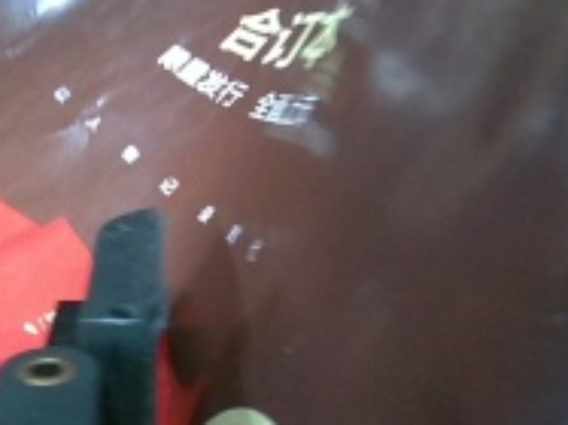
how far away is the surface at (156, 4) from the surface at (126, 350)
It comes to 104 millimeters.

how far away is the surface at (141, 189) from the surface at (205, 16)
It comes to 46 millimeters.

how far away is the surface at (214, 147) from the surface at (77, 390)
It comes to 63 millimeters.

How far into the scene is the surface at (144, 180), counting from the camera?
The surface at (144, 180) sits about 119 millimeters away.

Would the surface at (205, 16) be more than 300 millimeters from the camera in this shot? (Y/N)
N.

